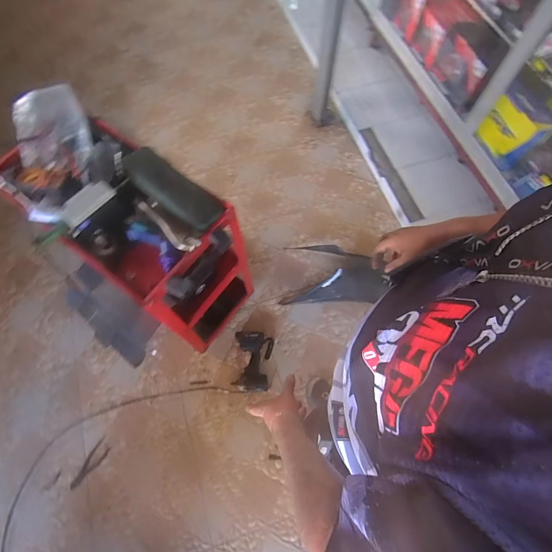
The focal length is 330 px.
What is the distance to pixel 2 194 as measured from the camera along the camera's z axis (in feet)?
2.958

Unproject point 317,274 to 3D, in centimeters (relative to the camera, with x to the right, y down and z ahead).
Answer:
(19.1, -0.5, 155.0)

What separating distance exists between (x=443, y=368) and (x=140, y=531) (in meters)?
1.410

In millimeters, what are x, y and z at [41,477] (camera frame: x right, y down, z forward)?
(-878, 756, 1252)

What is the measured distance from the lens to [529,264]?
8.87 inches

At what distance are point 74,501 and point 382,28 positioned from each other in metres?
2.713

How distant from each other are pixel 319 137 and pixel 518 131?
0.925 meters

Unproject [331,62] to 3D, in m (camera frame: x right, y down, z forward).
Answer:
(0.308, -1.183, 1.854)

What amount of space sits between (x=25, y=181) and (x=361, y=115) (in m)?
1.617

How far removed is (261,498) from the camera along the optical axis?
3.995 feet

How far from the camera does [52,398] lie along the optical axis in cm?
135.0

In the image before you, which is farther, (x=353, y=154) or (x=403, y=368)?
(x=353, y=154)

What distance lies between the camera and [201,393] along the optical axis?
134.2 cm

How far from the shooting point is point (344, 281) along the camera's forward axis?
1.384 metres

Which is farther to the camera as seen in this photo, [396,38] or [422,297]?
[396,38]

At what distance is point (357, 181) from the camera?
1.743m

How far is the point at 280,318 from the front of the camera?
146.7cm

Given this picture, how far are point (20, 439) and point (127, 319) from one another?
2.491 feet

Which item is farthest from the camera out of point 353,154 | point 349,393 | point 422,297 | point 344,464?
point 353,154

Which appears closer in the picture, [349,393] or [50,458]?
[349,393]

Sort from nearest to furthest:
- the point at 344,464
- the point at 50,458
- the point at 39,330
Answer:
the point at 344,464 < the point at 50,458 < the point at 39,330

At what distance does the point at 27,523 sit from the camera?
1.196m

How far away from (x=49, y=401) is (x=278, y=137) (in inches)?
65.78
